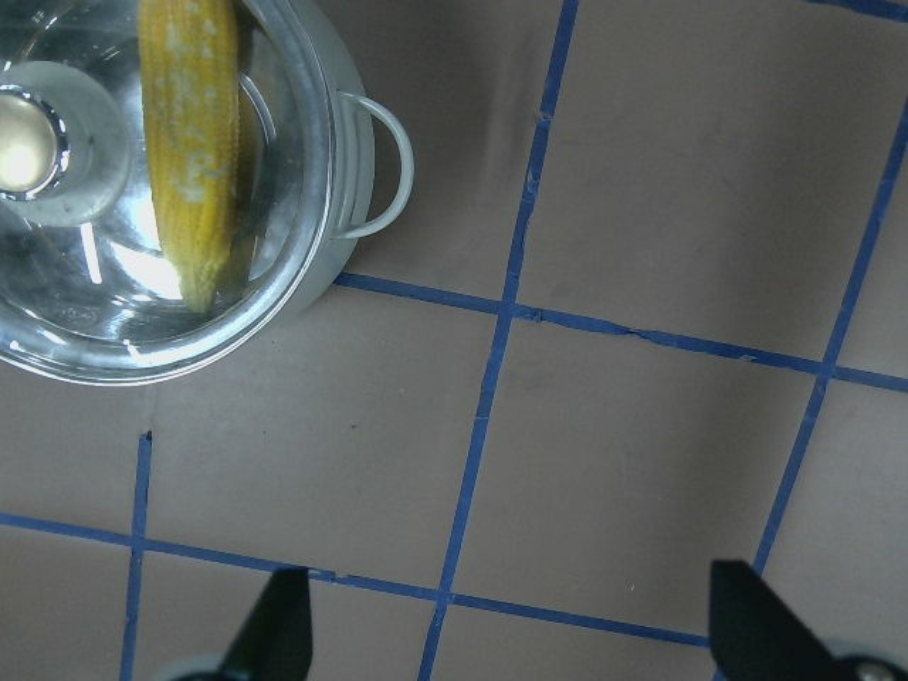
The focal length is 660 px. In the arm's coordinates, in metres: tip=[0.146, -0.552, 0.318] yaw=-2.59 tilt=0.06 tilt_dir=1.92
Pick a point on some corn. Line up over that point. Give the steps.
Corn: pixel (187, 36)
Going straight down, the gripper lands at: (480, 343)
Offset right in the picture ~ -0.150 m
Offset up in the picture ~ 0.185 m
Picture right, in the arm's axes = (cos(yaw), sin(yaw)) = (cos(-2.59), sin(-2.59)) = (-0.852, -0.524)
Picture up, in the arm's axes = (-sin(yaw), cos(yaw)) = (0.524, -0.852)
Move = offset right * picture right + offset up * picture up = -0.150 * (-0.852, -0.524) + 0.185 * (0.524, -0.852) = (0.225, -0.079) m
New position = tip + move = (0.146, -0.552) + (0.225, -0.079) = (0.371, -0.631) m
Distance to move = sqrt(0.225**2 + (-0.079)**2) = 0.238 m
Lined up before moving (within 0.02 m)? 0.238 >= 0.02, so no
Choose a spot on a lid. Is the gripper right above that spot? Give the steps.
Lid: pixel (100, 308)
Going straight down, the gripper lands at: (480, 343)
Offset right in the picture ~ -0.213 m
Offset up in the picture ~ 0.044 m
Picture right, in the arm's axes = (cos(yaw), sin(yaw)) = (cos(-2.59), sin(-2.59)) = (-0.852, -0.524)
Picture up, in the arm's axes = (-sin(yaw), cos(yaw)) = (0.524, -0.852)
Move = offset right * picture right + offset up * picture up = -0.213 * (-0.852, -0.524) + 0.044 * (0.524, -0.852) = (0.205, 0.074) m
New position = tip + move = (0.146, -0.552) + (0.205, 0.074) = (0.351, -0.478) m
Distance to move = sqrt(0.205**2 + 0.074**2) = 0.218 m
Lined up (within 0.02 m)? 0.218 >= 0.02, so no
